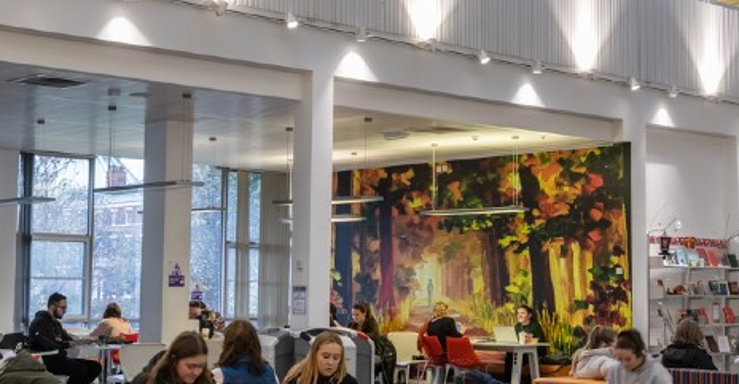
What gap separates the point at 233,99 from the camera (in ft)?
43.8

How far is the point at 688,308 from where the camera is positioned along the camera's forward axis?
54.3 ft

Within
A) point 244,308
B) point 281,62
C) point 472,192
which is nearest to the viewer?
point 281,62

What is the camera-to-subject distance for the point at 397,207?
19.8m

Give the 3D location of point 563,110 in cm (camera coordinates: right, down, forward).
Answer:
(235, -99, 1527)

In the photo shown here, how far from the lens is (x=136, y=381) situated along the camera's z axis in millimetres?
6289

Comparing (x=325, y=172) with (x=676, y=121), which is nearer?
(x=325, y=172)

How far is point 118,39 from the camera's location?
1137 cm

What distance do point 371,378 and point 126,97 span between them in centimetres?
395

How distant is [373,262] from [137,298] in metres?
3.83

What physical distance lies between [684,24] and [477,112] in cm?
375

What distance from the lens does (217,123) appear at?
51.1 feet

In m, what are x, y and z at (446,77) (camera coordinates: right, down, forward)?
(0.86, -1.28, 14.03)

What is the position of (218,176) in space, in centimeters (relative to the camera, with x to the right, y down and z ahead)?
(-256, -27, 2146)

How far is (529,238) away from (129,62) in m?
7.51

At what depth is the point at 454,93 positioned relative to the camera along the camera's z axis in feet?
46.3

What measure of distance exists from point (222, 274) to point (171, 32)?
1029 centimetres

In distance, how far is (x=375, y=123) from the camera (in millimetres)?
15416

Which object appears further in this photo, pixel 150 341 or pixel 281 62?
pixel 150 341

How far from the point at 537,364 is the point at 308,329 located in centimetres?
509

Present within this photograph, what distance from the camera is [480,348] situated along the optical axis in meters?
16.8

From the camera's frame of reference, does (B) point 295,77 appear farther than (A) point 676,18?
No

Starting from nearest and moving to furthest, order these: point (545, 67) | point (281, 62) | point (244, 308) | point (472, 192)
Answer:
point (281, 62) → point (545, 67) → point (472, 192) → point (244, 308)
